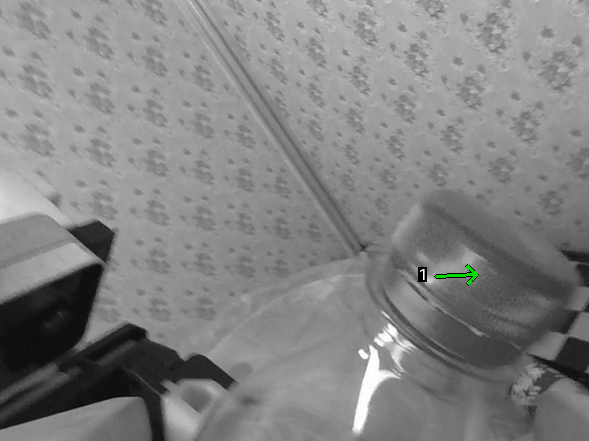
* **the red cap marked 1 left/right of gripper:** Right.
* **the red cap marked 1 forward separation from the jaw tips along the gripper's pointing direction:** 1.5 centimetres.
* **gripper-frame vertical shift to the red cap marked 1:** Up 2.7 centimetres.
